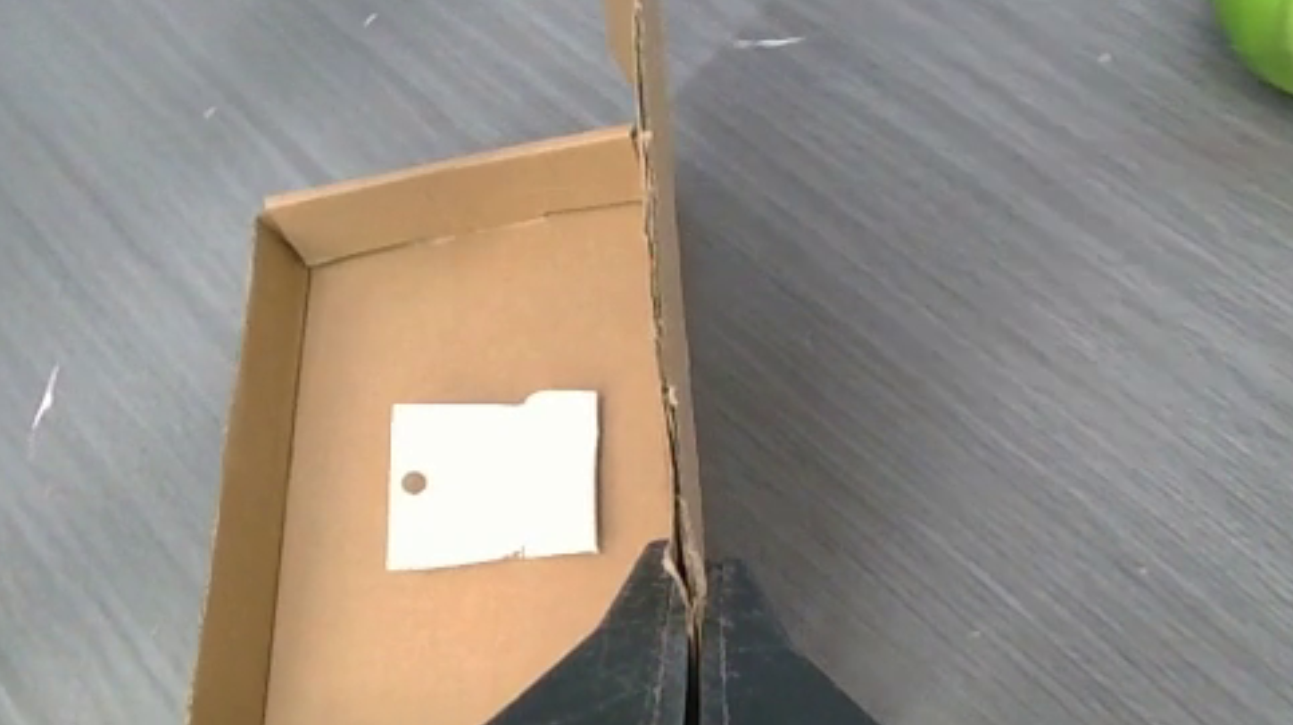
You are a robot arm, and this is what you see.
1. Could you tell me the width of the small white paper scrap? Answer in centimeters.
6.7
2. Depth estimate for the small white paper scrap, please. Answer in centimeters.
32.6
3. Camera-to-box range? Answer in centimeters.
35.3
